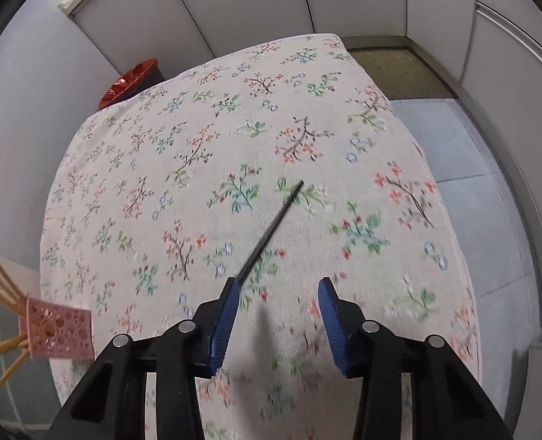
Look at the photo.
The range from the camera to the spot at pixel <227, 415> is 0.127 meters.
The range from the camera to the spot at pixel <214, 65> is 0.305 meters.
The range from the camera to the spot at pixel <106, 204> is 0.262 meters.
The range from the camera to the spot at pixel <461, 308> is 0.108 meters.
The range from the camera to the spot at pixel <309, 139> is 0.197 meters.
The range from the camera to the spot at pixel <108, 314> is 0.198 meters.
